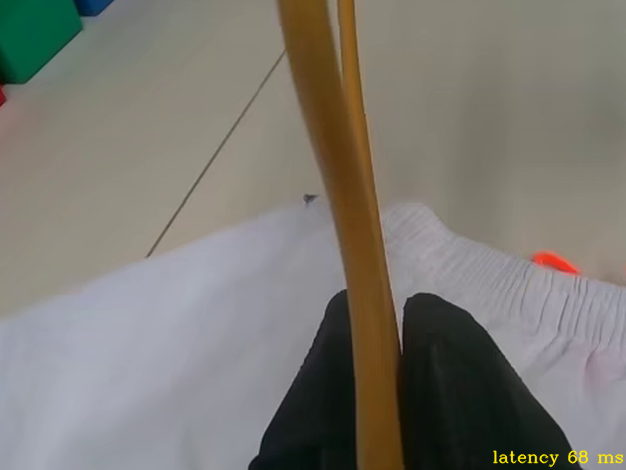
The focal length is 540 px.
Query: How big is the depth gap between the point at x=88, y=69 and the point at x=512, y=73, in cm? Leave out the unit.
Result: 8.9
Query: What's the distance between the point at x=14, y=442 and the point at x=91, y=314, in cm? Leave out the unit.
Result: 6.8
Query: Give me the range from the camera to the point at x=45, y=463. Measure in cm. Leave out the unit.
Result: 22.0
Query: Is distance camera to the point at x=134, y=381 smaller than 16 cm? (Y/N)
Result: N.
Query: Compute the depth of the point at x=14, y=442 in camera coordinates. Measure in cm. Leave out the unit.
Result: 23.0
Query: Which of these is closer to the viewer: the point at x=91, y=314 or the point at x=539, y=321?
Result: point at x=539, y=321
